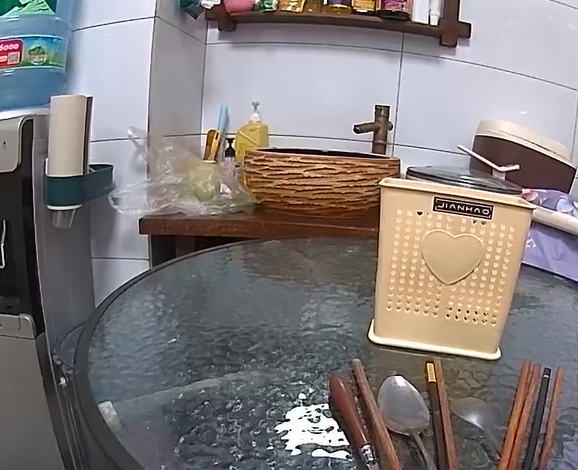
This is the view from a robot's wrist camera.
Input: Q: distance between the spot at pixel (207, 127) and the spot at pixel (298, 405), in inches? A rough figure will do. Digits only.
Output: 49
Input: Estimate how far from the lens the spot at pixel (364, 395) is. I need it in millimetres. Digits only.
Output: 325
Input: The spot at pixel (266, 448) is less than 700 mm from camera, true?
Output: yes
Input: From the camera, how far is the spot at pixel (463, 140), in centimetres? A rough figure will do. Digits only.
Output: 135
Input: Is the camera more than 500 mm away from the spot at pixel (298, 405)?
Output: no
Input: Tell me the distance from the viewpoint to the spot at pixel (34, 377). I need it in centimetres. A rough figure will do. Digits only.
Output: 89
